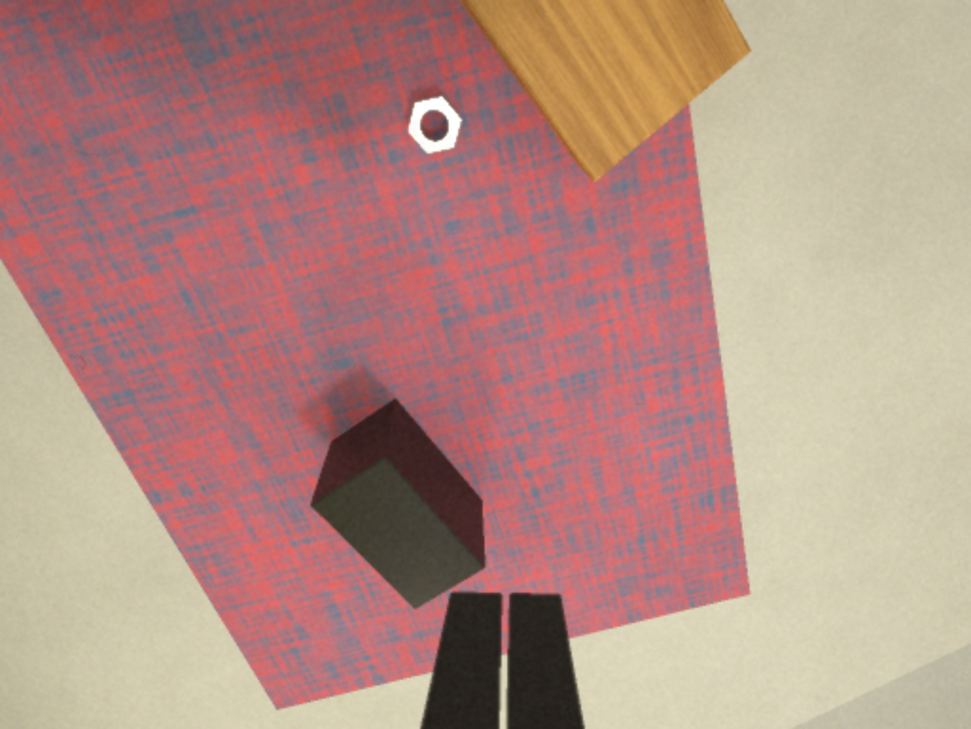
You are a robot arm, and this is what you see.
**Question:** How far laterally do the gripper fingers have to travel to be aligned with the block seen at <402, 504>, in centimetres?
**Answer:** left 3 cm

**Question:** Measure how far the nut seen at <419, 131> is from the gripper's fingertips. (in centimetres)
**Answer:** 16 cm

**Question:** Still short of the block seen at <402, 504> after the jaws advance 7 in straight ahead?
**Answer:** nope

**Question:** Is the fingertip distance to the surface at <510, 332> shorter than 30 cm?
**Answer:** yep

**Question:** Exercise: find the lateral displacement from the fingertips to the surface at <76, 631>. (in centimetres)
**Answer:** left 17 cm

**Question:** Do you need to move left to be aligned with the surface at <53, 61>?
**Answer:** yep

